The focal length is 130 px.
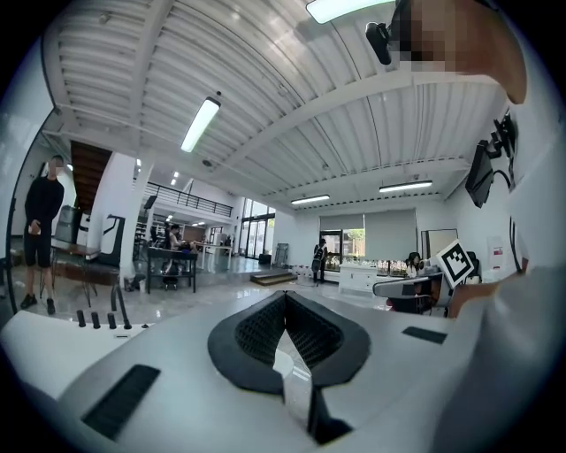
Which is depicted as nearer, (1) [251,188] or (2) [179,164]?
(2) [179,164]

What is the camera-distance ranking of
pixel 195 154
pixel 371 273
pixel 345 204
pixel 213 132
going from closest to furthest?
pixel 213 132, pixel 195 154, pixel 371 273, pixel 345 204

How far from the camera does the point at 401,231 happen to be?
3.530m

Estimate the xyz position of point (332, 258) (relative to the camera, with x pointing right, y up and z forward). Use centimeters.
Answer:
(188.0, -126.0, 492.4)

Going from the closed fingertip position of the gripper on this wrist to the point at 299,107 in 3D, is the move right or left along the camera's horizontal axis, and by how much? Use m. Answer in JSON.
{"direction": "right", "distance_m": 0.196}

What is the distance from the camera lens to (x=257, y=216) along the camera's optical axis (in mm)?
6077

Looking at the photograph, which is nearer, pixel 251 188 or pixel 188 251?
pixel 188 251

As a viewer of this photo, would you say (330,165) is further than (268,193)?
No

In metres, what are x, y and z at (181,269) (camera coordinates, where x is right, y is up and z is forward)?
(-2.201, -0.934, 2.407)

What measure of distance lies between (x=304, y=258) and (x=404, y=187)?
4197 mm

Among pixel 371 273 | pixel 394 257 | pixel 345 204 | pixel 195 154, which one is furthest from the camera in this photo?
pixel 345 204

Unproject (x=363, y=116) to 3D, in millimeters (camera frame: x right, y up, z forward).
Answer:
(1073, 1489, 1338)

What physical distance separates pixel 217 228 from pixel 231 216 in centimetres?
93.6

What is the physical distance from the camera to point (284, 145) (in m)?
2.158

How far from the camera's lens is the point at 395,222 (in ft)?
12.086

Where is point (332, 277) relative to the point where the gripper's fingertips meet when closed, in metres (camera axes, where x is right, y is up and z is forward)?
(1.794, -1.846, 4.511)

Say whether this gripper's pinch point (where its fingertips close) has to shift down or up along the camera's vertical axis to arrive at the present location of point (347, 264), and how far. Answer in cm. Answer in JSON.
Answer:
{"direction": "down", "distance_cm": 103.8}

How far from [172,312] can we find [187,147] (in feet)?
8.571

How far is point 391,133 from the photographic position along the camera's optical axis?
1.454m

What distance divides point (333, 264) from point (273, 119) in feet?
16.041

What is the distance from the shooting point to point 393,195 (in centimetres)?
345.2

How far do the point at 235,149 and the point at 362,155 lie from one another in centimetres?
240.6

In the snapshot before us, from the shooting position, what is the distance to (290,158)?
2518 mm

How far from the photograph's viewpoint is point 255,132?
186.8 cm

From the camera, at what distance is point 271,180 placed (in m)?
3.531

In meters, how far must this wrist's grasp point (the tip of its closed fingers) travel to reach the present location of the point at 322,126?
2.237

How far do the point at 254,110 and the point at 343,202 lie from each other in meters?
4.075
